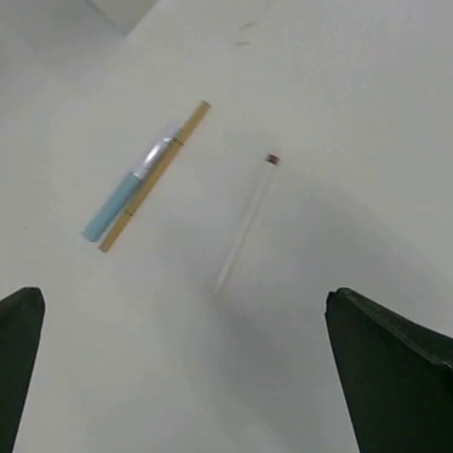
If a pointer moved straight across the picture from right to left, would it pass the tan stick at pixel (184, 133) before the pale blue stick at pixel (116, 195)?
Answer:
Yes
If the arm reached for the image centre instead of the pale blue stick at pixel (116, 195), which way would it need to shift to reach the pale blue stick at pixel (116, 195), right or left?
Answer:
Left
